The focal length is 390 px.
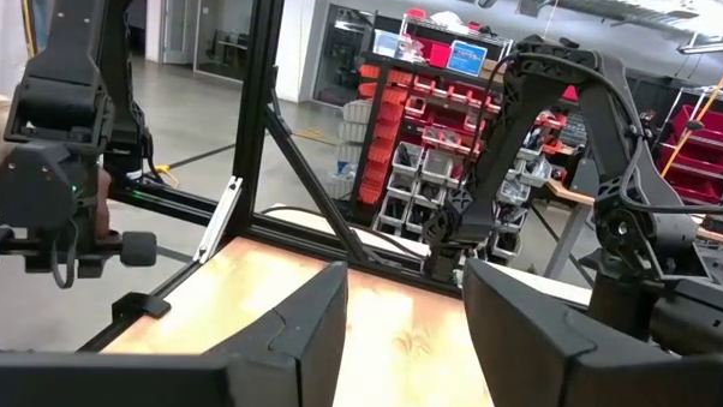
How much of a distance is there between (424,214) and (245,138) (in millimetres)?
1787

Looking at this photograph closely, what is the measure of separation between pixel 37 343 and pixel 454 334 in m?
1.516

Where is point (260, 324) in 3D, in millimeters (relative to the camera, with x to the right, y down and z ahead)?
(-18, 21, 67)

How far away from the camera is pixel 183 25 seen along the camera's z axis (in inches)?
205.78

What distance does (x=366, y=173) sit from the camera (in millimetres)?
2650

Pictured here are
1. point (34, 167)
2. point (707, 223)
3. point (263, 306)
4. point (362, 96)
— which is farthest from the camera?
point (362, 96)

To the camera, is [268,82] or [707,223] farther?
[707,223]

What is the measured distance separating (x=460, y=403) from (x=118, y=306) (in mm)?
416

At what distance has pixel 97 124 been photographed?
366 mm

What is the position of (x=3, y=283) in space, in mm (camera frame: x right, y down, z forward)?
(-1458, 327, 1569)

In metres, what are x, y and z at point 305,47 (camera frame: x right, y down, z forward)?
(-0.706, -1.971, 4.919)

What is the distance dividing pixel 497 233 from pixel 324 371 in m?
2.326

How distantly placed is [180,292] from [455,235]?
15.80 inches

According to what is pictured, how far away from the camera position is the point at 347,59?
16.076 feet

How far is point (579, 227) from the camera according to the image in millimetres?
2378

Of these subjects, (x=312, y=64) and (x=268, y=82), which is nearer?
(x=268, y=82)

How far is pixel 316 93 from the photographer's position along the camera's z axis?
508.8 centimetres

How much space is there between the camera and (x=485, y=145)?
1.832 ft

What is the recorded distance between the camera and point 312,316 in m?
0.070

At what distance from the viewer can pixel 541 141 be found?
80.09 inches

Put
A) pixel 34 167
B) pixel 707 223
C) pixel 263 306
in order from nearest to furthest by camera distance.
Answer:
pixel 34 167, pixel 263 306, pixel 707 223

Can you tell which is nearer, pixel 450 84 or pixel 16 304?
pixel 16 304

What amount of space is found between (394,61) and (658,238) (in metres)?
2.263
